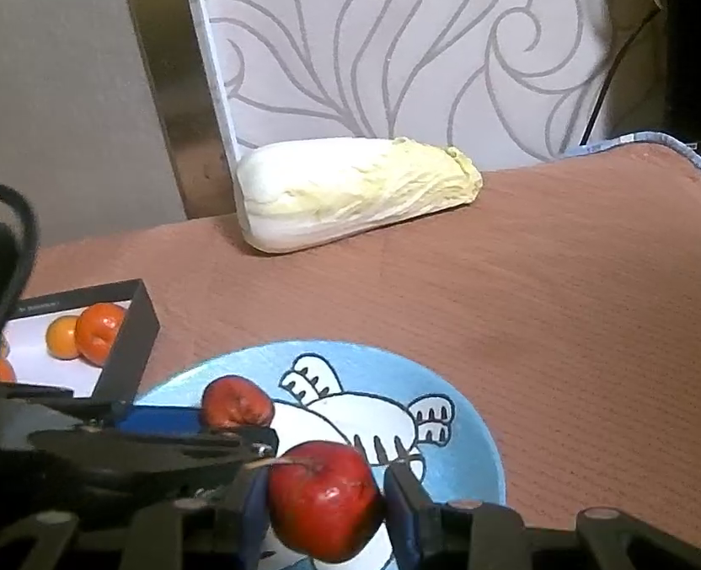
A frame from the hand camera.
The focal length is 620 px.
**The spot at [222, 415]: less than 17 centimetres from camera?
A: No B: Yes**
A: No

**How much is the distance from the spot at [261, 88] to the spot at [112, 221]?
A: 20.7 centimetres B: 10.0 centimetres**
A: 20.7 centimetres

**Report the point-to-point distance between the spot at [222, 415] and the spot at [59, 164].
A: 24.7 centimetres B: 43.2 centimetres C: 14.2 centimetres D: 8.1 centimetres**
B: 43.2 centimetres

